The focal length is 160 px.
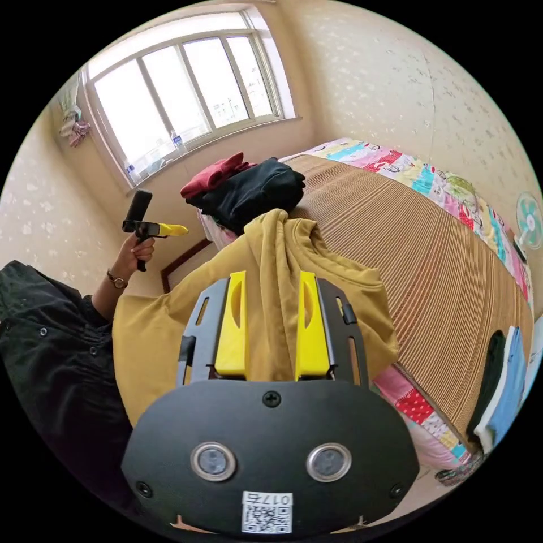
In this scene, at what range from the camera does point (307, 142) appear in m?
1.485

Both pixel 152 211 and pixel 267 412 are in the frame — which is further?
pixel 152 211

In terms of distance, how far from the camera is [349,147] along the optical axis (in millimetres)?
1076

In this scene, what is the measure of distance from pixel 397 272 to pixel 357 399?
1.656ft

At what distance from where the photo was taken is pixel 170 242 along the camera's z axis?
147.9 cm

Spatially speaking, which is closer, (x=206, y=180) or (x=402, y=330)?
(x=402, y=330)

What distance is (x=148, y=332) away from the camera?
0.869 ft

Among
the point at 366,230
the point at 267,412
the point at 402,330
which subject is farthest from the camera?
the point at 366,230

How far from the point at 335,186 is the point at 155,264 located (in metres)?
1.870

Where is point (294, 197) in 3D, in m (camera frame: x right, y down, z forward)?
(0.093, -0.328, 0.600)

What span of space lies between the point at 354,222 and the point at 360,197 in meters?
0.215

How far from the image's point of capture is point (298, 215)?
0.630m

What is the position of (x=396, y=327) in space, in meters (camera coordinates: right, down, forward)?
(0.317, 0.127, 0.316)

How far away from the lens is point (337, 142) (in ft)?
3.965

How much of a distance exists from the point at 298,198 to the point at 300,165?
1.860 ft

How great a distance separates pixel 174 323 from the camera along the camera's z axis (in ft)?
1.001

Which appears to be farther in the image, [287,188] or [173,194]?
[173,194]

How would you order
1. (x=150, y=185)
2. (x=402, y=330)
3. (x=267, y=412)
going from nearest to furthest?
(x=267, y=412)
(x=402, y=330)
(x=150, y=185)

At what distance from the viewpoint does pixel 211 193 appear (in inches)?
22.32

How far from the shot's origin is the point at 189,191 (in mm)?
625

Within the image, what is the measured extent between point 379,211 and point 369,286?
51.7cm

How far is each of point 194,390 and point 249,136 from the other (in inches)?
72.54

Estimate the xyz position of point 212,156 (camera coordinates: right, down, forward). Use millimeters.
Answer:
(-553, -1119, 1160)
